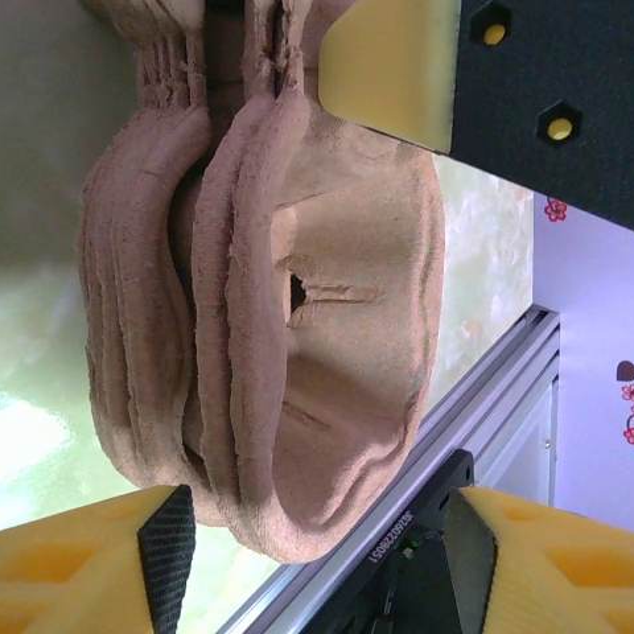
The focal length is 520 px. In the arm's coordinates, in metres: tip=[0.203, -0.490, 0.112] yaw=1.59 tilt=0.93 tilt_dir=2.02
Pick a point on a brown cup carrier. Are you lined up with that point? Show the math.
Brown cup carrier: pixel (311, 223)
Going straight down, the gripper lands at: (77, 380)
Error right in the image ≈ 0.056 m
Error up in the image ≈ 0.046 m
Image right, in the arm's axes = (cos(yaw), sin(yaw)) = (cos(1.59), sin(1.59)) = (-0.019, 1.000)
Image up, in the arm's axes = (-sin(yaw), cos(yaw)) = (-1.000, -0.019)
Move = error right × image right + error up × image up = 0.056 × (-0.019, 1.000) + 0.046 × (-1.000, -0.019) = (-0.047, 0.055) m
Target = tip + move = (0.203, -0.490) + (-0.047, 0.055) = (0.156, -0.435) m
Distance to move = √((-0.047)² + 0.055²) = 0.072 m
Lined up (within 0.02 m)? 0.072 ≥ 0.02, so no
